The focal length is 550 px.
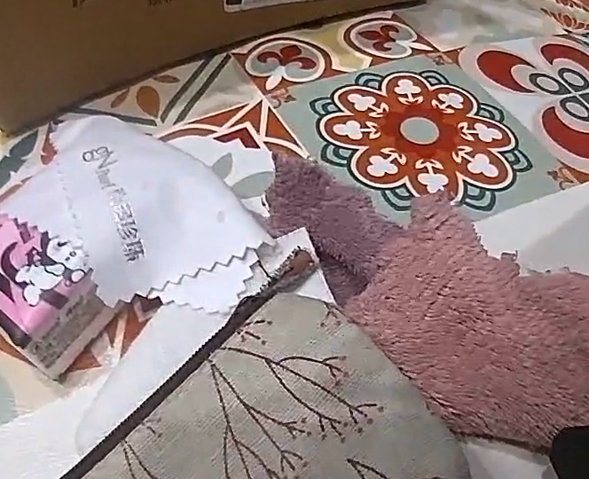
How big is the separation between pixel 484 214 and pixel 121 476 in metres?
0.145

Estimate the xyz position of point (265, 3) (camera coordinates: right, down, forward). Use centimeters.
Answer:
(-1.5, -11.6, 24.7)

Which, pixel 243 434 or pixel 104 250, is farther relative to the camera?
pixel 104 250

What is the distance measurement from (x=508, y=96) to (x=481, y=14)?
0.272 ft

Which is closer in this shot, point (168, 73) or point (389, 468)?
point (389, 468)

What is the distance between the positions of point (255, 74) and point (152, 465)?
0.184 metres

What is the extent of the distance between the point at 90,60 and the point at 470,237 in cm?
18.1

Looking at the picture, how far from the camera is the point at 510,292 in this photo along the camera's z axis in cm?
13.4

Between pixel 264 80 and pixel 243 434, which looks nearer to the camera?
pixel 243 434

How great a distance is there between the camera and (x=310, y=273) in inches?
5.88

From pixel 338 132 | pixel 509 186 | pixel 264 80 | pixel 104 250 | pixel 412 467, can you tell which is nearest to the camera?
pixel 412 467

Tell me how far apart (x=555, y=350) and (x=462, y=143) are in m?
0.106

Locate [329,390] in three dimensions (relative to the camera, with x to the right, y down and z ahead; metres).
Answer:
(0.008, 0.033, 0.115)

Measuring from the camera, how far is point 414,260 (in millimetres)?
143

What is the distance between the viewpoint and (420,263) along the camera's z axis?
14.2cm

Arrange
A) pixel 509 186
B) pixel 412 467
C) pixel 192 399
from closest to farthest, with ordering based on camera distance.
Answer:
pixel 412 467
pixel 192 399
pixel 509 186

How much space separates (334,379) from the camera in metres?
0.117

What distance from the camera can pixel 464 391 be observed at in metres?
0.129

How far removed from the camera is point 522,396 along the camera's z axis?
0.414ft

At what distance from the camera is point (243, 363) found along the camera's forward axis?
0.124 m

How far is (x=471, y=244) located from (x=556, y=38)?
19.9 centimetres

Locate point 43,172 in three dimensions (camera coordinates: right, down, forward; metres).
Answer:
(-0.084, -0.026, 0.171)

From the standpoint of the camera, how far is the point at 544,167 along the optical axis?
202mm
